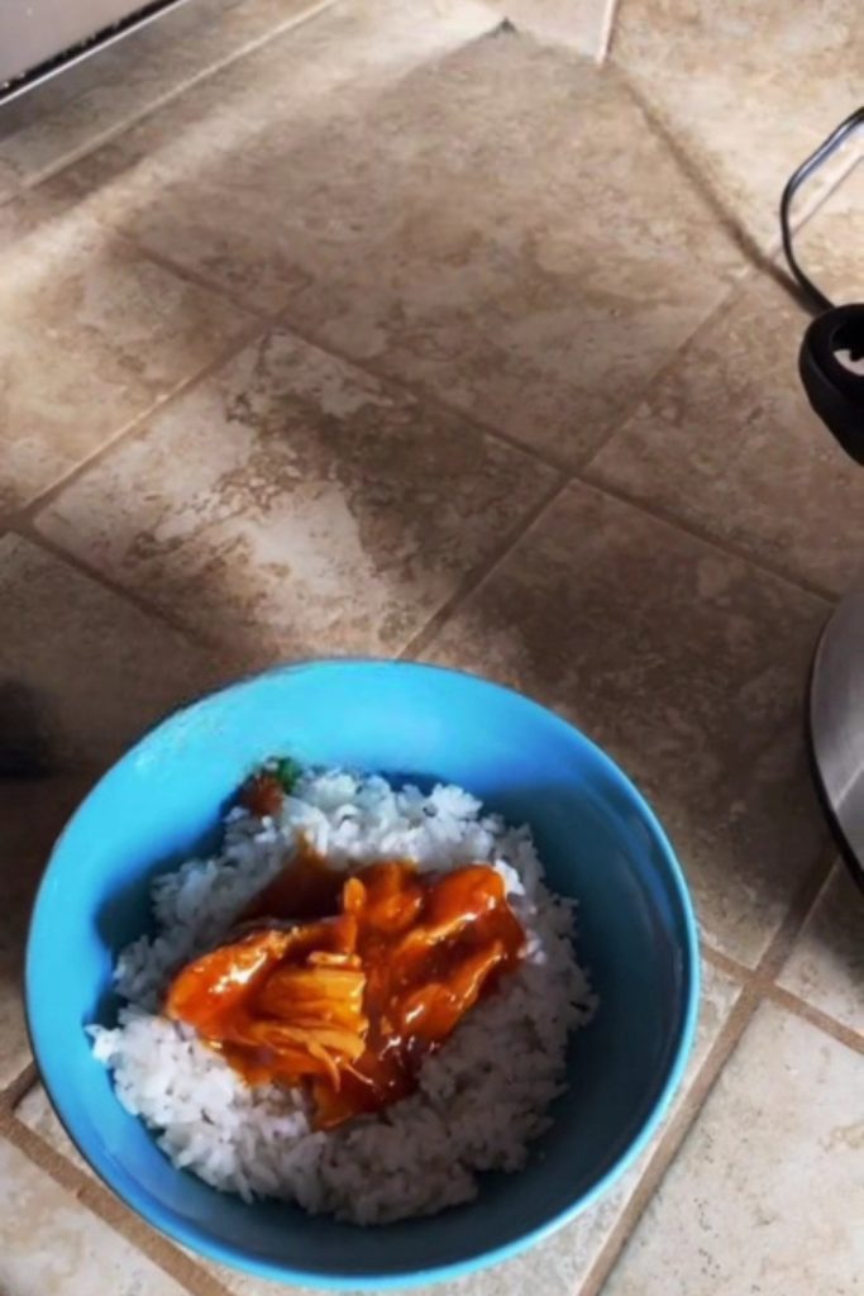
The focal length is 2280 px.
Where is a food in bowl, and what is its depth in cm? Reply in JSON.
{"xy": [349, 997], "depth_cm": 53.4}
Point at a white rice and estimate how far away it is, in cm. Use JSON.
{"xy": [454, 1080], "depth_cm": 55.0}
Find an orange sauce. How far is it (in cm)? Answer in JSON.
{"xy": [349, 977], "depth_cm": 53.5}
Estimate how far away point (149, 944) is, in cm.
56.9
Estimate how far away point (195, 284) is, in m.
0.82
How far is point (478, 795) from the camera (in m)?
0.61
